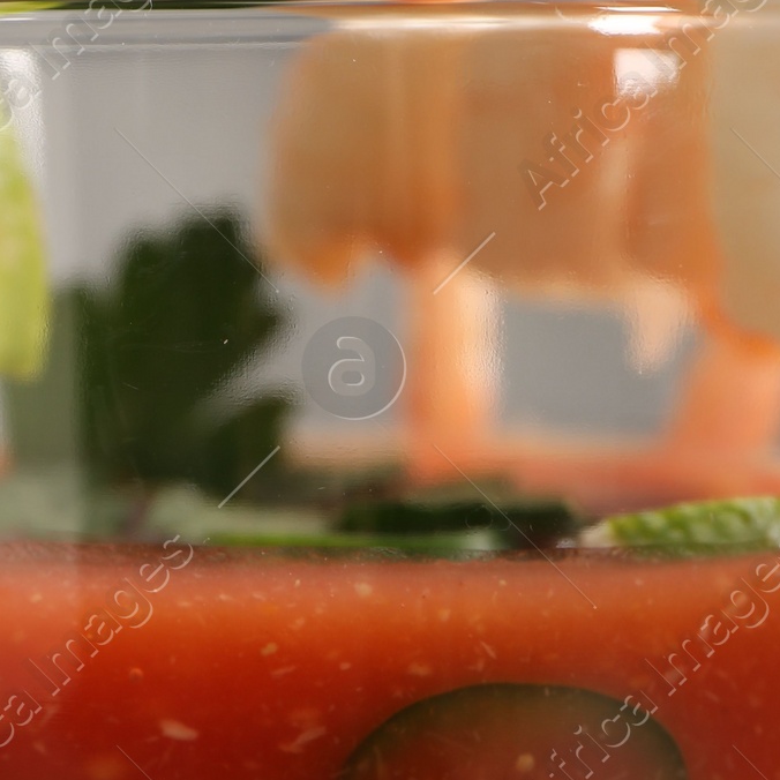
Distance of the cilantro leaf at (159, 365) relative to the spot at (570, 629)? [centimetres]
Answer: 2.7 centimetres.
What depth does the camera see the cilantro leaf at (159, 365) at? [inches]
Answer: 9.7 inches.
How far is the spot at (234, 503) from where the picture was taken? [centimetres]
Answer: 24.7 centimetres.
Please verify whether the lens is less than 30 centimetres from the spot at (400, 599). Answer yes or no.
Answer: Yes.
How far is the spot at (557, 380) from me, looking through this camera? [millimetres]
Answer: 250 millimetres.
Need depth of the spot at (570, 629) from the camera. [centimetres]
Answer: 24.6 centimetres.
